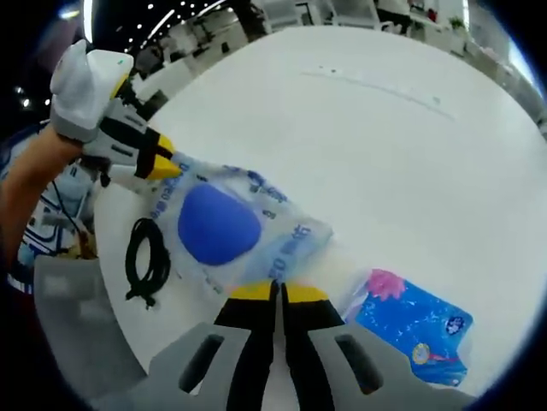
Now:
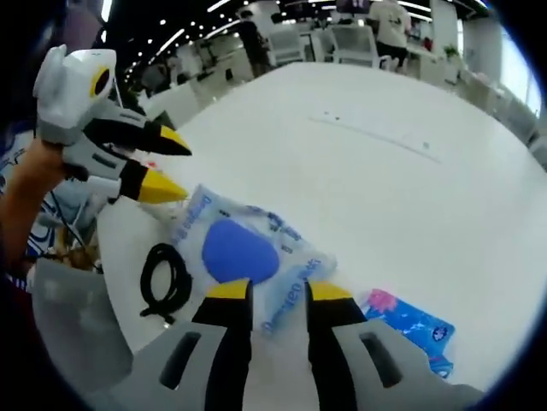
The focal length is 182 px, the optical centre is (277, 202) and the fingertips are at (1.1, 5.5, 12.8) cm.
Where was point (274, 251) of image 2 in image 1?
[255, 218]
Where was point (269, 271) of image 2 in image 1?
[249, 243]
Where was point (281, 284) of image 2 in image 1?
[262, 258]
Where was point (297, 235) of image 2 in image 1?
[281, 196]
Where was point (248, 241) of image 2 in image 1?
[226, 207]
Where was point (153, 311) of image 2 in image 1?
[136, 293]
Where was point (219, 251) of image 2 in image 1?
[196, 222]
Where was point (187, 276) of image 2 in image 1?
[165, 252]
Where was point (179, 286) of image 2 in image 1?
[157, 263]
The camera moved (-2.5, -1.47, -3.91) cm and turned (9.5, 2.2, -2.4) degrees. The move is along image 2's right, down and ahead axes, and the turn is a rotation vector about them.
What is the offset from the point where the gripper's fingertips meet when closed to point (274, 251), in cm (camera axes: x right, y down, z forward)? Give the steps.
Same point in image 1: (255, 218)
Lens distortion: small
With the camera's turn undone = (255, 218) rotated by (-9.5, -2.2, 2.4) degrees = (246, 248)
Disparity in x = 246 − 274 = -28 px
Pixels from centre = 246 − 277 = -31 px
Depth = (focal length × move right − pixels from centre × move ahead) / disparity = (182 × (-2.5) − (-31) × (-3.91)) / (-28) = (-455 − 121.21) / (-28) = -576.21 / (-28) = 20.6 cm
Right of the camera ≈ -0.3 cm
Down from the camera ≈ 5.7 cm
Offset = (right, down, depth) − fingertips = (-0.3, 5.7, 20.6) − (1.1, 5.5, 12.8) = (-1.4, 0.2, 7.8) cm
Between the fingers? no
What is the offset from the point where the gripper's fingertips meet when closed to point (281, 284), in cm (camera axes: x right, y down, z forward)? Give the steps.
Same point in image 1: (262, 258)
Lens distortion: small
With the camera's turn undone = (262, 258) rotated by (-9.5, -2.2, 2.4) degrees = (250, 293)
Disparity in x = 250 − 281 = -31 px
Pixels from centre = 250 − 277 = -27 px
Depth = (focal length × move right − pixels from centre × move ahead) / disparity = (182 × (-2.5) − (-27) × (-3.91)) / (-31) = (-455 − 105.57) / (-31) = -560.57 / (-31) = 18.1 cm
Right of the camera ≈ 0.5 cm
Down from the camera ≈ 8.9 cm
Offset = (right, down, depth) − fingertips = (0.5, 8.9, 18.1) − (1.1, 5.5, 12.8) = (-0.6, 3.4, 5.3) cm
Between the fingers? no
